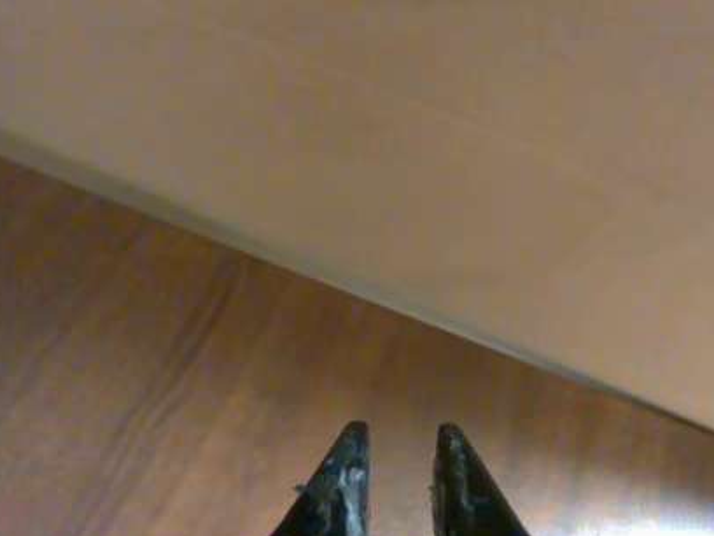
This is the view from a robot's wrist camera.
(1) Give the depth of the surface at (186, 274) relative to the camera. Give it in mm.
Solution: ~393 mm
(2) Would you say the surface at (191, 449) or the surface at (664, 291) is farther from the camera?
Solution: the surface at (191, 449)
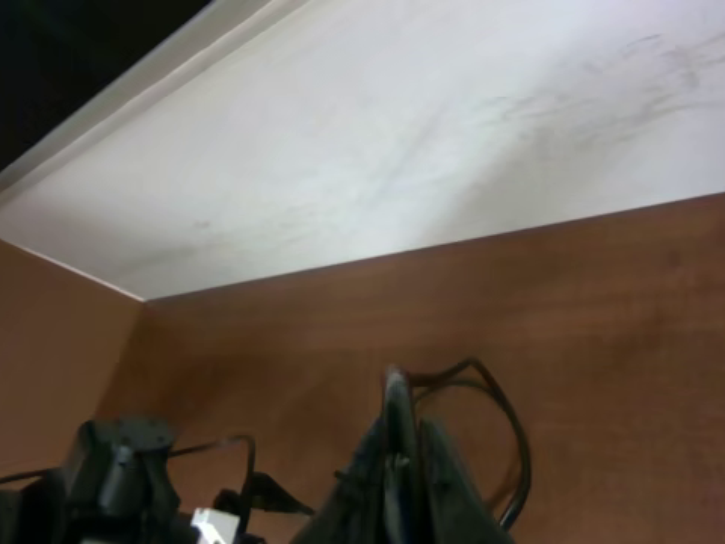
(3) Give the depth of the surface at (286, 244) relative to the camera. Give it in mm.
Solution: ~793 mm
(4) Would you say the surface at (686, 64) or the surface at (80, 313) is farther from the camera?
Solution: the surface at (80, 313)
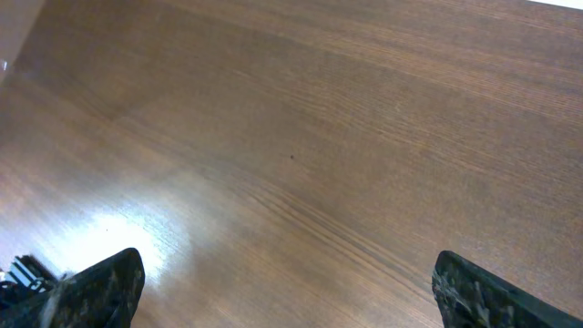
(5) Give the depth of the surface at (548, 125) relative to the camera. Give it in mm.
Solution: ~364 mm
(6) Would you say the surface at (94, 210) or the surface at (442, 71) is farther from the camera?
Solution: the surface at (94, 210)
